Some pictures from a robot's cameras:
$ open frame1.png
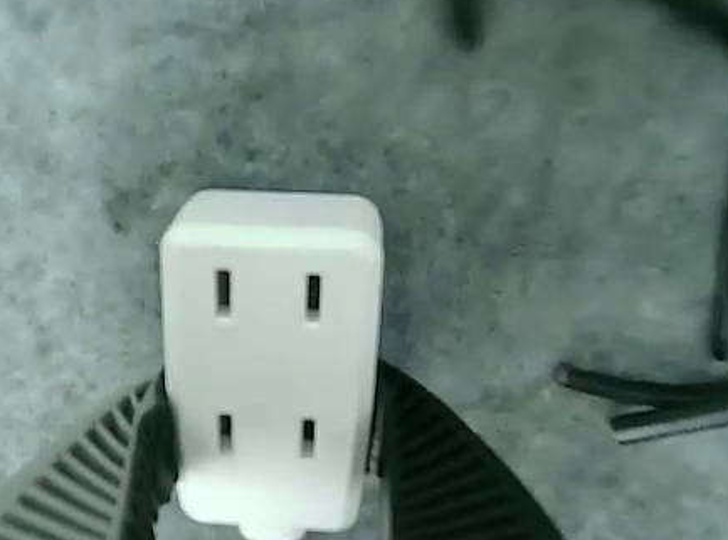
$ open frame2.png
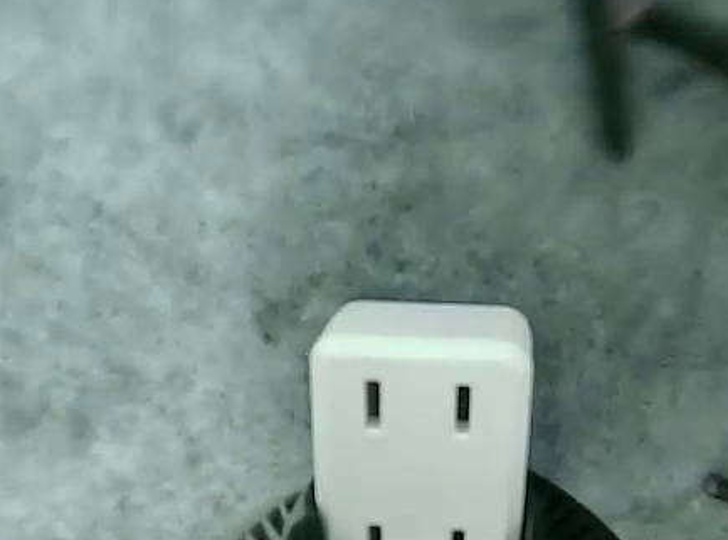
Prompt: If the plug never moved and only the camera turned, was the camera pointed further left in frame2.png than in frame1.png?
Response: yes

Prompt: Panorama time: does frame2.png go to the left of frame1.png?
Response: yes

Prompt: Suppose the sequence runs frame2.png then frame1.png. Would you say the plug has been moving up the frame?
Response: yes

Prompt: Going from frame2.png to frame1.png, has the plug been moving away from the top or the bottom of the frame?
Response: the bottom

